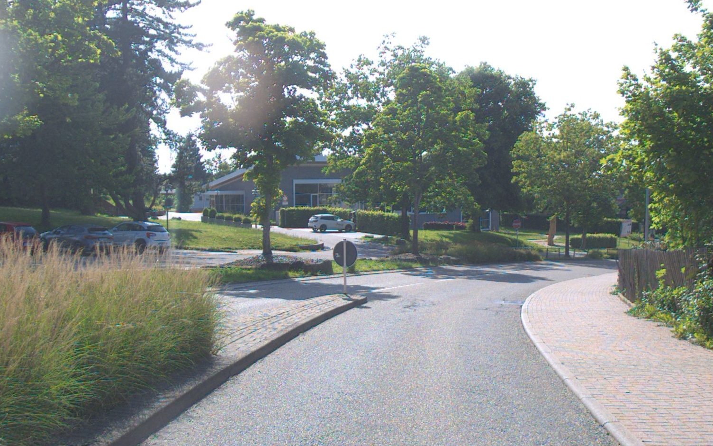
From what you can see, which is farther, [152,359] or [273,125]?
[273,125]

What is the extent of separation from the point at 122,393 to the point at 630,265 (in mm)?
15714

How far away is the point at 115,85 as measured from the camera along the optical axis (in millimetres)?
49840

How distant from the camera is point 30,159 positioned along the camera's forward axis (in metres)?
40.3

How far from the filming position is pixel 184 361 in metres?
7.38

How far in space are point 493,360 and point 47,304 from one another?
6082 mm

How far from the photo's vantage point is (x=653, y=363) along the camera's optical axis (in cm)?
908

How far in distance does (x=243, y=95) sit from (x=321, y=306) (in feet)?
48.2

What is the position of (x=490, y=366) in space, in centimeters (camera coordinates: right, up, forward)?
(160, -163, 911)

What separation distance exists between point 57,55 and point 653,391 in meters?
12.9

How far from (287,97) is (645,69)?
1800 centimetres

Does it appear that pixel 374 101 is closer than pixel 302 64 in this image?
No

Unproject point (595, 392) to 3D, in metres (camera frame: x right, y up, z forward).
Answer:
(2.34, -1.59, 7.49)

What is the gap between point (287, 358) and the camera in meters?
9.34

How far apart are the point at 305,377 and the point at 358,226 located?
66.4m

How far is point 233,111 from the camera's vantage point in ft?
92.5

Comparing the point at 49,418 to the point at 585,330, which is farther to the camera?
the point at 585,330

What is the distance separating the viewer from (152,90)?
51.4m

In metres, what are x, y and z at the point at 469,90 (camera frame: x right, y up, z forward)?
(9.37, 10.44, 63.60)

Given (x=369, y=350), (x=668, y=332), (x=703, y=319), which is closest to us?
(x=369, y=350)

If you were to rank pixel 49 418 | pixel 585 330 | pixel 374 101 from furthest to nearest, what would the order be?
pixel 374 101
pixel 585 330
pixel 49 418

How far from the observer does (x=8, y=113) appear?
48.7ft

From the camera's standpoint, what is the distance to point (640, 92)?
1074 cm
